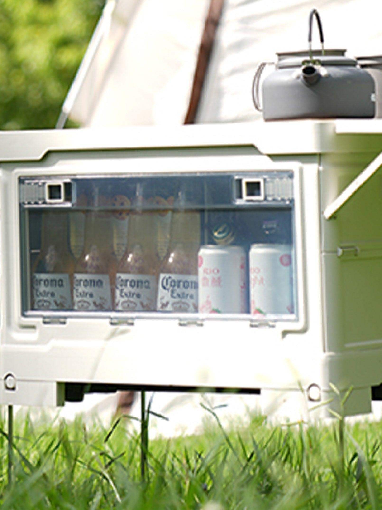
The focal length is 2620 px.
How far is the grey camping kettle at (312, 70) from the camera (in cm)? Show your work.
Edges: (252, 85), (375, 85)
Actual size ≈ 21.8 cm
Apparent size = 375 - 252 = 123 px
Depth = focal length × actual size / apparent size = 2620 × 21.8 / 123 = 464.4 cm
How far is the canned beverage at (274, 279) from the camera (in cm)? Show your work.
Edges: (270, 243), (272, 315)
Actual size ≈ 12.4 cm
Apparent size = √((272 - 270)² + (315 - 243)²) = 72 px
Depth = focal length × actual size / apparent size = 2620 × 12.4 / 72 = 451.2 cm
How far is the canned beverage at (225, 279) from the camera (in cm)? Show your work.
Edges: (223, 245), (223, 313)
Actual size ≈ 12.0 cm
Apparent size = 313 - 245 = 68 px
Depth = focal length × actual size / apparent size = 2620 × 12.0 / 68 = 462.4 cm
